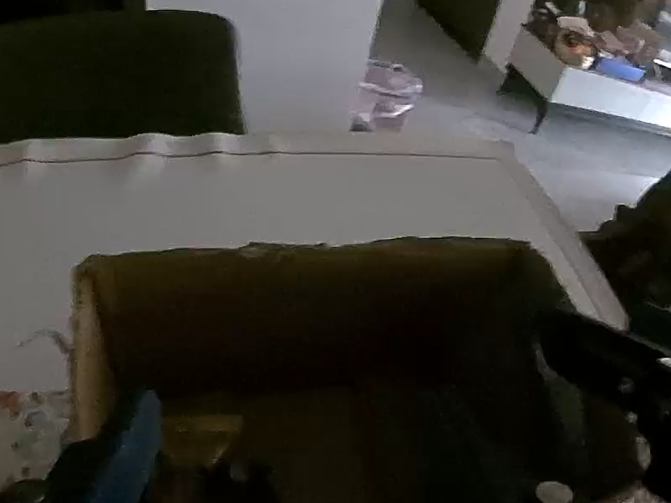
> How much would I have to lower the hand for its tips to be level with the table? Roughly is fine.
20 cm
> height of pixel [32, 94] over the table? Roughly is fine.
4 cm
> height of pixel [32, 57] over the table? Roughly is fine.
7 cm
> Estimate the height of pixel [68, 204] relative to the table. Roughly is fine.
0 cm
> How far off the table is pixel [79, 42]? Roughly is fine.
9 cm
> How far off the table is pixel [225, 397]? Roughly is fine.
2 cm
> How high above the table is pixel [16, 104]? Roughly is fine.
3 cm
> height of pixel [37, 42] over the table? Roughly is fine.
9 cm
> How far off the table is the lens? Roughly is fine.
32 cm
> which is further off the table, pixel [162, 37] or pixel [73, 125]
pixel [162, 37]
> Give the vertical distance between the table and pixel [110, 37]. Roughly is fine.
9 cm
